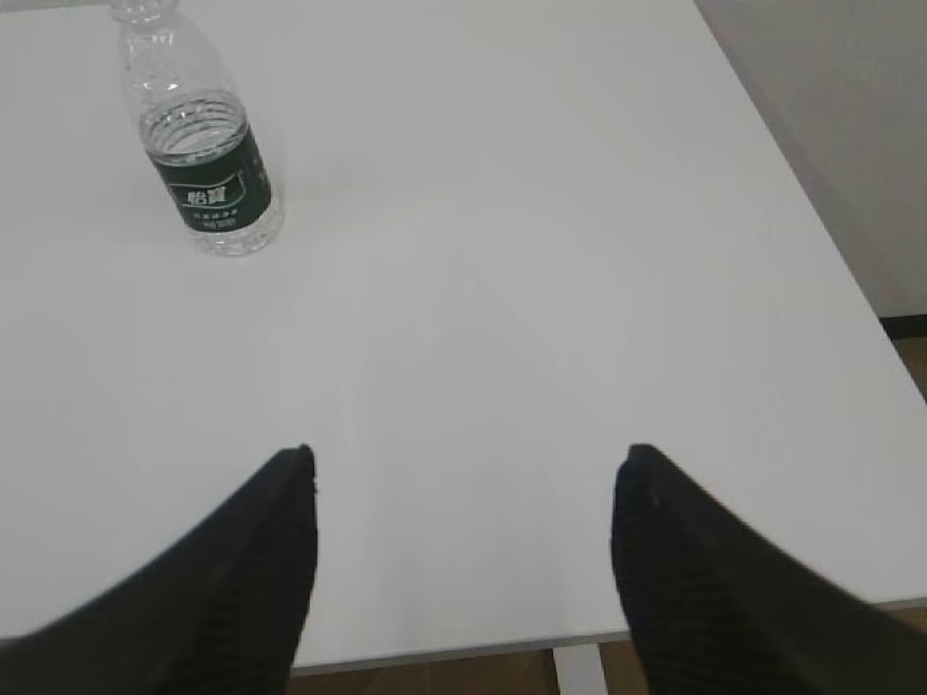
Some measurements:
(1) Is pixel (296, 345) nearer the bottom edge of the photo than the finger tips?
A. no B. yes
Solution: A.
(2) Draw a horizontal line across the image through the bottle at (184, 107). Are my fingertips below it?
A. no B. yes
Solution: B.
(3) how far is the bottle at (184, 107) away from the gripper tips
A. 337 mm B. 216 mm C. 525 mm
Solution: A.
